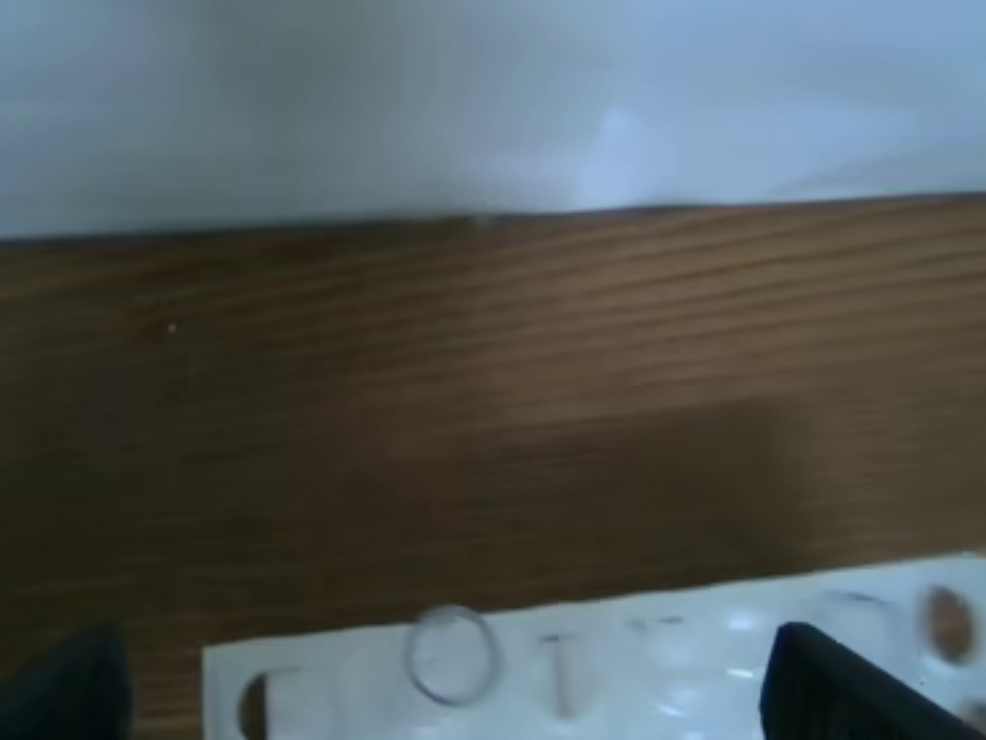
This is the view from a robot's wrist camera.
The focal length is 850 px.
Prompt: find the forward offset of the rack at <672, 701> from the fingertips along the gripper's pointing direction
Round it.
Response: 2 in ahead.

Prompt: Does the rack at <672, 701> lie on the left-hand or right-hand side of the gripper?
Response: Right, I think.

